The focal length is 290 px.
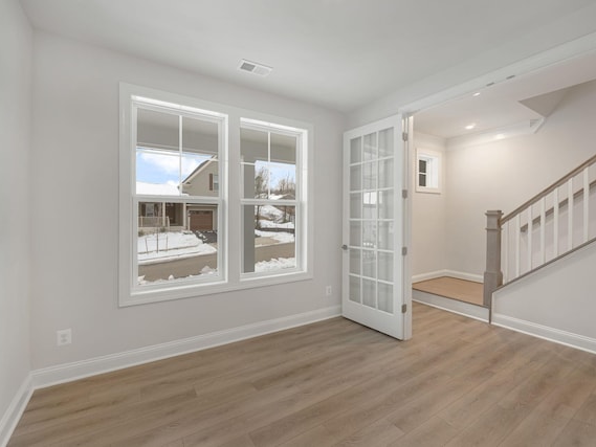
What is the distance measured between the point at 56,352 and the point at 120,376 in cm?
51

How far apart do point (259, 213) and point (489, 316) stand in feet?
10.1

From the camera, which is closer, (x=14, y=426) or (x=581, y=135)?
(x=14, y=426)

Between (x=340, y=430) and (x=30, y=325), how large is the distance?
2.38m

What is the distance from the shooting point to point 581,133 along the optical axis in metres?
3.71

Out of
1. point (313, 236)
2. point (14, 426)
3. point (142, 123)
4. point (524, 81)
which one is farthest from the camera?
point (313, 236)

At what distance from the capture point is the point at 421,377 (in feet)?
7.52

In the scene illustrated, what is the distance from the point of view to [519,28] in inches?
80.1

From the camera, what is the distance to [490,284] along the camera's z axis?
3465 mm

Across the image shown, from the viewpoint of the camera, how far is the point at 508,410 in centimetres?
186

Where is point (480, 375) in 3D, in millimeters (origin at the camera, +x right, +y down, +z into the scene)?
(1507, 1252, 2286)

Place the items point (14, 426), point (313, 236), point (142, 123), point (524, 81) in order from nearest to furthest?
point (14, 426)
point (524, 81)
point (142, 123)
point (313, 236)

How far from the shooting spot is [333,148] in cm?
372

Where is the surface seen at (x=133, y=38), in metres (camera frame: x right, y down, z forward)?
(-1.29, -1.46, 2.32)

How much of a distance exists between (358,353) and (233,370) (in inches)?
46.3

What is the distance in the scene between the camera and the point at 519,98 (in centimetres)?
330

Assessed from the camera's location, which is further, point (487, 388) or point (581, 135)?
point (581, 135)

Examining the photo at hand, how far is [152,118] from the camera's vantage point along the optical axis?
2780mm

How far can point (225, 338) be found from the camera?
9.86 feet

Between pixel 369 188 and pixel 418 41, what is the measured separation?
61.9 inches

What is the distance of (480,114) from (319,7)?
126 inches

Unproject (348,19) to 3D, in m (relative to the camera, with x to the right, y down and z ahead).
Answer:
(0.36, -1.46, 2.02)

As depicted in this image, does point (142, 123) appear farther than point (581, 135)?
No
